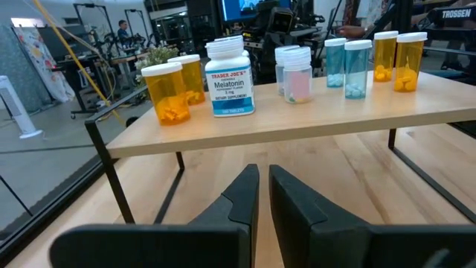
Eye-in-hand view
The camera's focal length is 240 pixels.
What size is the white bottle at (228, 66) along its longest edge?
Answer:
3 in
